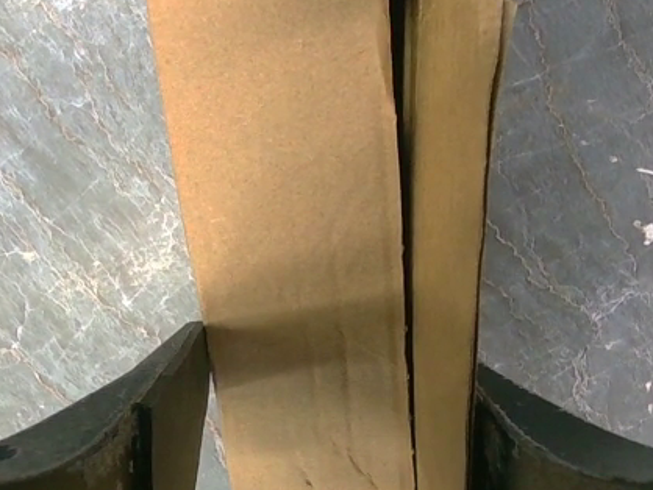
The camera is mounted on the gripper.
Question: Could you check which is nearer to the camera, the spot at <616, 406> or the spot at <178, 89>? Use a full sentence.
Answer: Of the spot at <616, 406> and the spot at <178, 89>, the one in front from the camera's view is the spot at <178, 89>.

Question: need distance the spot at <119, 403> to the spot at <230, 203>
Use a full sentence.
Answer: The spot at <119, 403> and the spot at <230, 203> sit about 4.8 cm from each other.

Question: i need the depth for the spot at <119, 403>
Use a full sentence.
Answer: The picture puts the spot at <119, 403> at a depth of 9.4 cm.

Question: Which one is closer up, the spot at <533, 14> or the spot at <230, 203>? Use a full sentence.
Answer: Checking the spot at <533, 14> against the spot at <230, 203>, the one with less depth is the spot at <230, 203>.

Question: what is distance of the spot at <63, 306> to the camera
Use a full sentence.
Answer: In camera coordinates, the spot at <63, 306> has a depth of 23.9 cm.

Question: distance camera the spot at <639, 3>
Use a full sentence.
Answer: Measured from the camera, the spot at <639, 3> is 20.2 cm away.

Question: Give an estimate of the distance between the spot at <639, 3> and the spot at <178, 89>. Use a full sentence.
Answer: distance from the spot at <639, 3> to the spot at <178, 89> is roughly 16.2 cm

